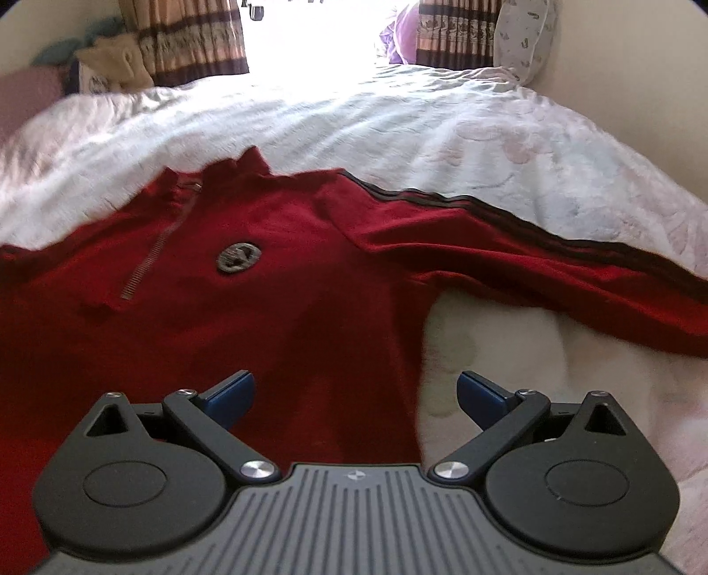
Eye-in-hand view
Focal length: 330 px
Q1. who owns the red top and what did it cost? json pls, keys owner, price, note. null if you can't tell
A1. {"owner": null, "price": null, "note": "can't tell either from a photo"}

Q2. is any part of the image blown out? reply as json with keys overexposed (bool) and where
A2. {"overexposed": true, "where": "top centre, between the curtains"}

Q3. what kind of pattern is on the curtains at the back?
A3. horizontal bands, brown and beige

Q4. Which is the closer of the two, the spot at pixel x=142, y=394 or the bed seen at x=398, y=124?
A4. The closer one is the spot at pixel x=142, y=394.

